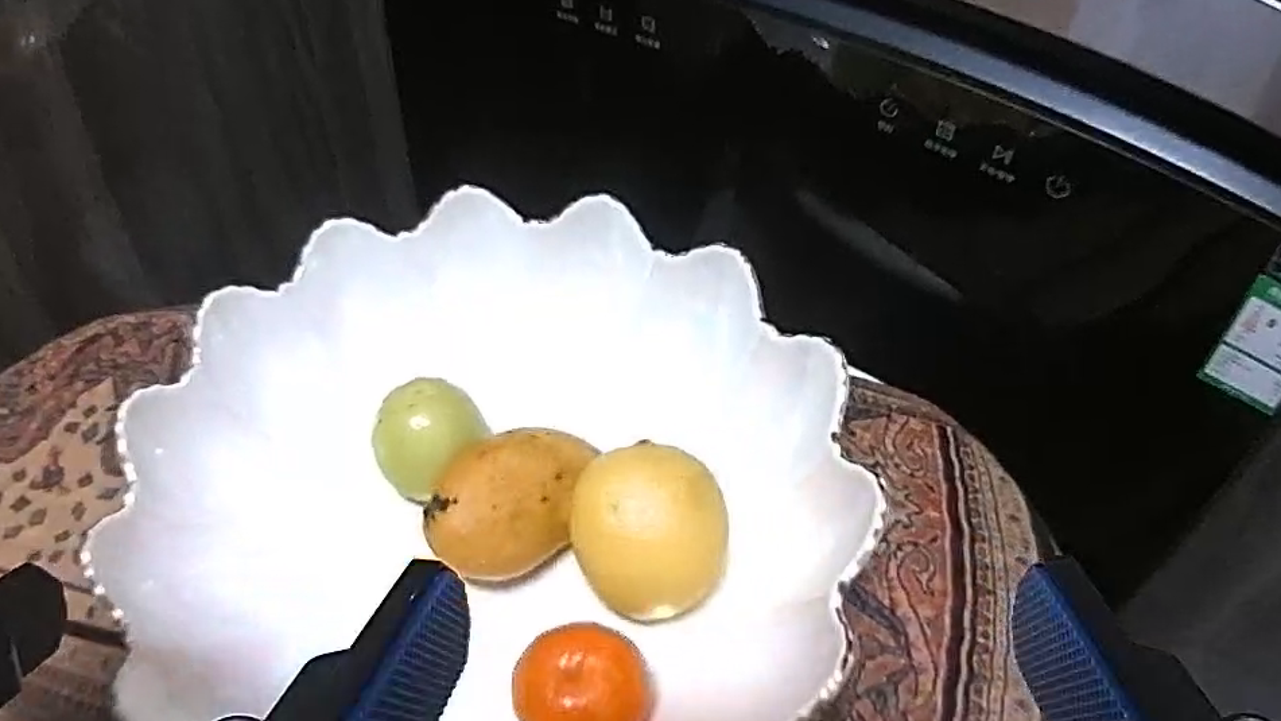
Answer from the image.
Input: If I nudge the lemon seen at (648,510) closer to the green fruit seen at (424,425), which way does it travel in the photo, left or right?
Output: left
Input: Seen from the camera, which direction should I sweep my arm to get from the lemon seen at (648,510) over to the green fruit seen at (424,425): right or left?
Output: left
